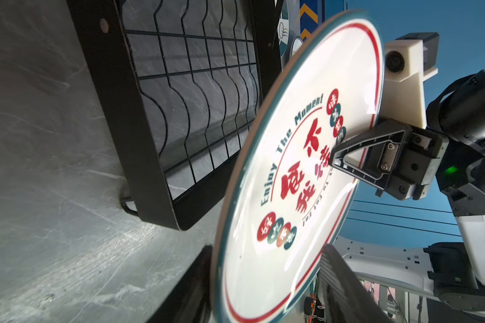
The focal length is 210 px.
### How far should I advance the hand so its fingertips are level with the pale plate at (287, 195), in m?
0.036 m

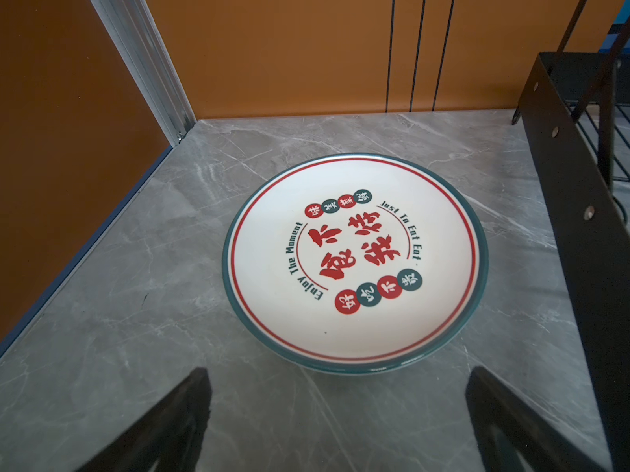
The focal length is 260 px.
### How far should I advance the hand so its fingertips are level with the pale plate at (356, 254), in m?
0.126 m

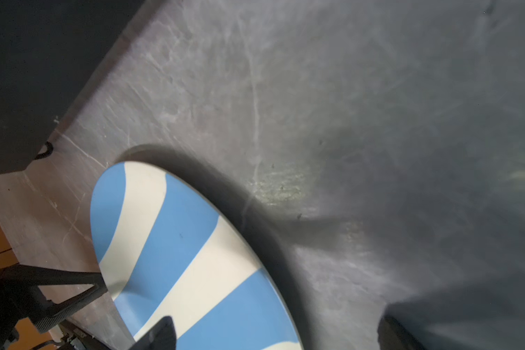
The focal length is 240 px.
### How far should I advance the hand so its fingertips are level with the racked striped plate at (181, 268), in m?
0.055 m

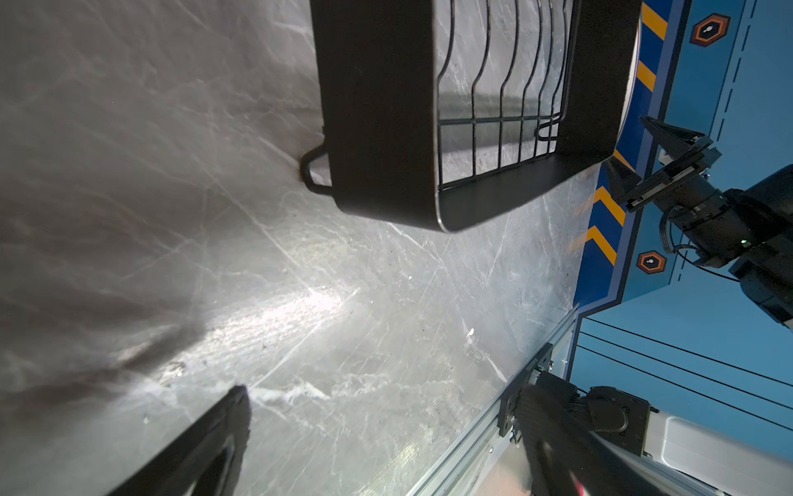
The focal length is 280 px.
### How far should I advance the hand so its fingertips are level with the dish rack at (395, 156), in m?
0.019 m

